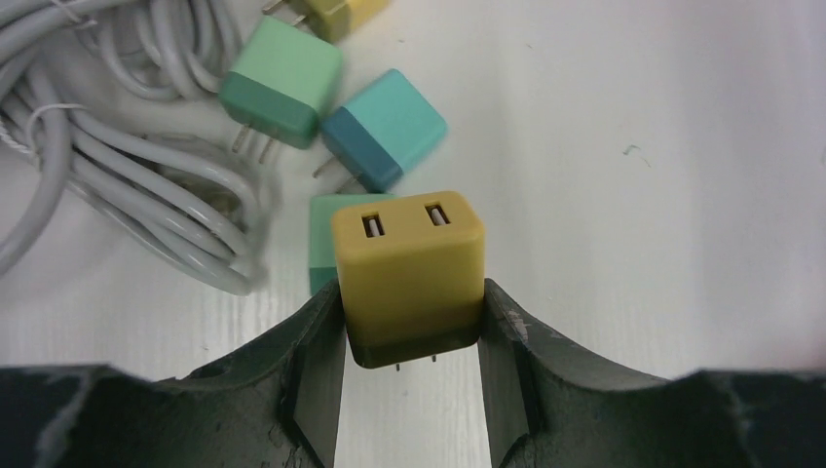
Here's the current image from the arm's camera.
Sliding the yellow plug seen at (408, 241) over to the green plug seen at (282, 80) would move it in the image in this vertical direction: up.
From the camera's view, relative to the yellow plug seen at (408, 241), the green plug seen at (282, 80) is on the left.
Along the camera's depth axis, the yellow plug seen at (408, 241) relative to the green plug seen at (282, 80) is closer.
